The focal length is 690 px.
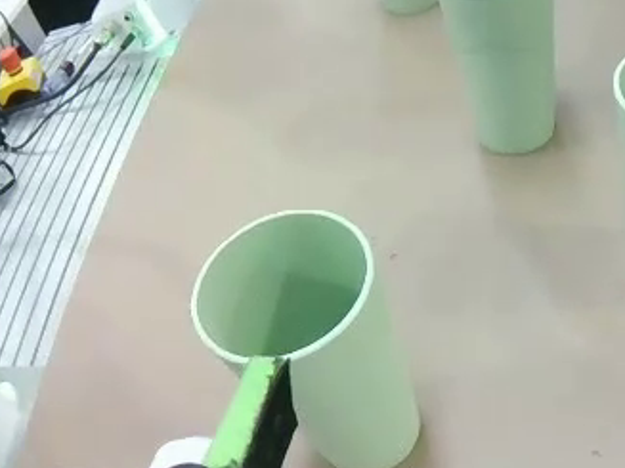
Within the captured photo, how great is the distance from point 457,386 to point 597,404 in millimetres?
91

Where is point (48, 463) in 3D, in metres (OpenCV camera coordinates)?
(-0.212, 0.181, 0.497)

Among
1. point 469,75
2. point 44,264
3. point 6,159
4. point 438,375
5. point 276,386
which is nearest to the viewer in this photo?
point 276,386

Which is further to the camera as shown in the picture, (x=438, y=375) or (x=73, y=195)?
(x=73, y=195)

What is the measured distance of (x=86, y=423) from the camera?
0.511 meters

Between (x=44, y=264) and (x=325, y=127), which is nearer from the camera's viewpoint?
(x=325, y=127)

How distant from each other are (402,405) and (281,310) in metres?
0.086

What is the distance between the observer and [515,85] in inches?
19.20

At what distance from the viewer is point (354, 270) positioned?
0.351 m

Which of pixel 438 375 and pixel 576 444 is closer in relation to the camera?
pixel 576 444

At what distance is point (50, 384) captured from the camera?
550mm

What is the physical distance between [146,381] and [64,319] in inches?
4.87

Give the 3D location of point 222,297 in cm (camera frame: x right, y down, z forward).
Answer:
(-4.6, 3.2, 35.0)

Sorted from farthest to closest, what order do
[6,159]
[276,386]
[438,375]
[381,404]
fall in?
1. [6,159]
2. [438,375]
3. [381,404]
4. [276,386]

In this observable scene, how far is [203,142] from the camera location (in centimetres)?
70.0

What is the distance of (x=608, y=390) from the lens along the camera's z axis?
394 millimetres

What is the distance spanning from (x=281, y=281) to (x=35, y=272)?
62.0cm

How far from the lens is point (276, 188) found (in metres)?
0.615

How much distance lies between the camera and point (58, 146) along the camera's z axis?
106.5 cm

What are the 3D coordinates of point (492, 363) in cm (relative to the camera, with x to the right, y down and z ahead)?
(11.6, 8.7, 43.5)

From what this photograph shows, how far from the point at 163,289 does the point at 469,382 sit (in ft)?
0.903

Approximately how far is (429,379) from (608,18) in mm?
435

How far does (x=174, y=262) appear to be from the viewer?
594mm
